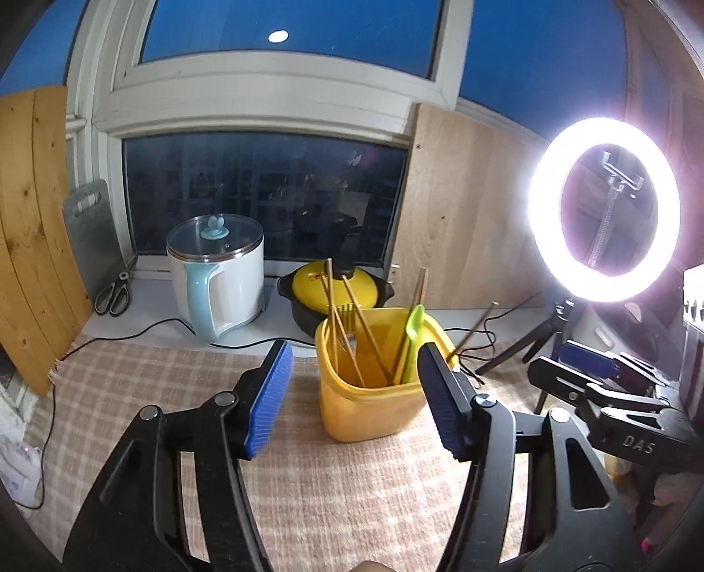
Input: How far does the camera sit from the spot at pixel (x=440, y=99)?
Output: about 41.5 cm
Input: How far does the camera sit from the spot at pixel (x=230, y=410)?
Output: about 6.7 cm
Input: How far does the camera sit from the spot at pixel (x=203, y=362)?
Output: about 35.7 cm
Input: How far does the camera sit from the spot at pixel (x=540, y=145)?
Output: about 53.1 cm
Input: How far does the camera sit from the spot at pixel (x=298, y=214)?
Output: about 56.2 cm
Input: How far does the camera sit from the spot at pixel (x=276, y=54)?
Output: about 32.7 cm
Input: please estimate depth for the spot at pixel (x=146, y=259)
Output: about 51.1 cm
